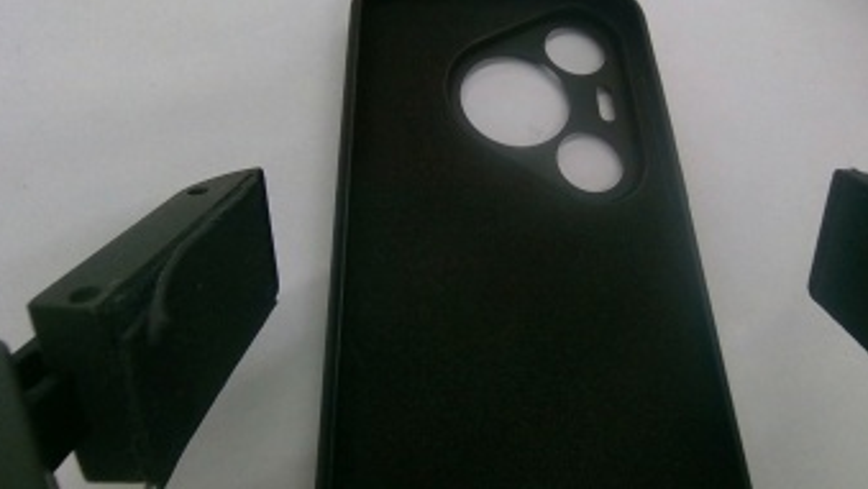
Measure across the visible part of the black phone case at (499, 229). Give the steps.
True size ≈ 8.3 cm
Edge pixels: (336, 229), (690, 229)
Apparent size = 690 - 336 = 354 px
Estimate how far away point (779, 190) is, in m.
0.15
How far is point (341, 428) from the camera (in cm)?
10.4
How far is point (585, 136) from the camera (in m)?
0.15
